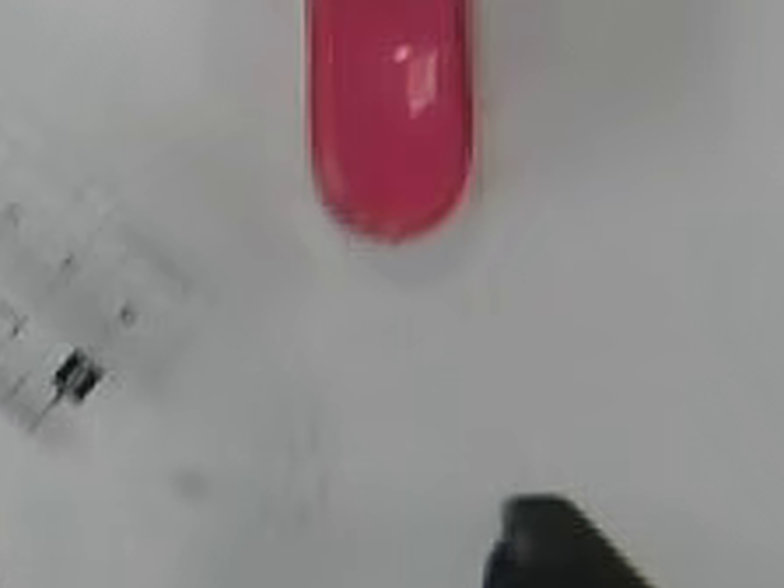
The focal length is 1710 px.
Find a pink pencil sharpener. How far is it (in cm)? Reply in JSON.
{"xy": [390, 75], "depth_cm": 19.6}
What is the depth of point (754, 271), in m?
0.23
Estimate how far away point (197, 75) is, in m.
0.23
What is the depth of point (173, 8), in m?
0.23
